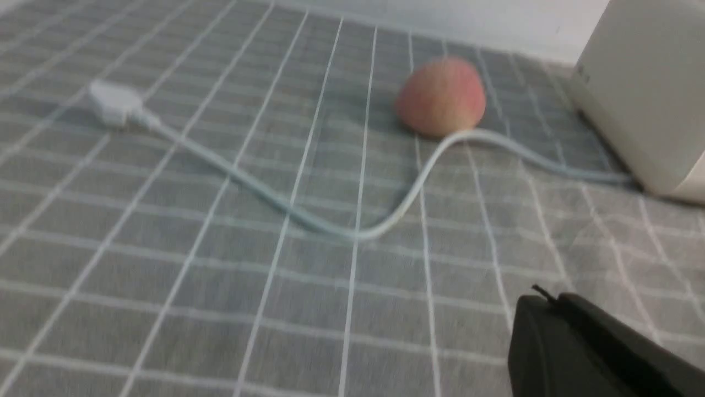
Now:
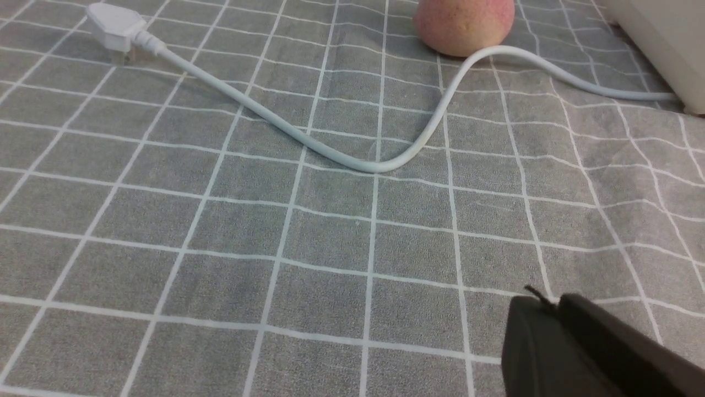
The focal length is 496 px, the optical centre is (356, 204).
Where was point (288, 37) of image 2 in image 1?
[276, 116]
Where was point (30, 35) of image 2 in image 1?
[32, 105]
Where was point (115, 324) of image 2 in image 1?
[93, 379]
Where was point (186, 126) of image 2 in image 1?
[175, 193]
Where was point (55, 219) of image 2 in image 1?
[41, 276]
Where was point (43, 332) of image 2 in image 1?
[21, 385]
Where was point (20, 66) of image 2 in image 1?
[20, 133]
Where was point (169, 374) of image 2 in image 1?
out of view
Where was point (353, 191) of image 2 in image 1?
[333, 257]
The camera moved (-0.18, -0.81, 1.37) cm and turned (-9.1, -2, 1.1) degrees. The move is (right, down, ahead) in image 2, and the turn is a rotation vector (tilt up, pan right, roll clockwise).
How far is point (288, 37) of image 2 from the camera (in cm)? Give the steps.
Match in image 1: (276, 116)
Lens distortion: small
Without the rotation = (276, 116) rotated by (9.1, 2, -1.1) degrees = (288, 34)
Disparity in y = 34 - 37 = -3 px, too small to triangulate
Depth by eye: about 38.7 cm
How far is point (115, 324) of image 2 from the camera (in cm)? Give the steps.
Match in image 1: (93, 379)
Lens distortion: small
Without the rotation = (93, 379) rotated by (9.1, 2, -1.1) degrees = (128, 297)
Disparity in y = 297 - 324 = -27 px
Pixels from centre = 297 - 204 = 93 px
Depth = (focal length * move down - pixels from centre * move ahead) / disparity = (496 * (-0.81) - 93 * 1.37) / (-27) = (-401.76 - 127.41) / (-27) = -529.17 / (-27) = 19.6 cm
